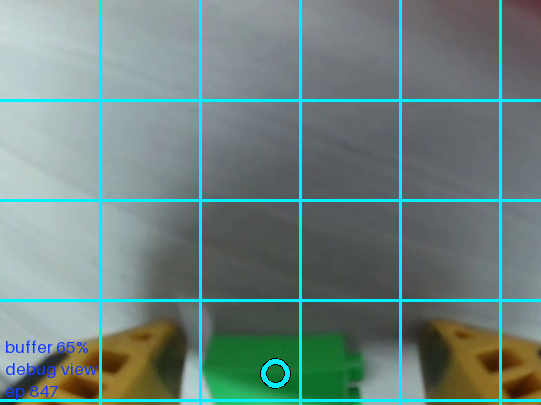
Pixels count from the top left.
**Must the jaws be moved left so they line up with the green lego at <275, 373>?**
Yes.

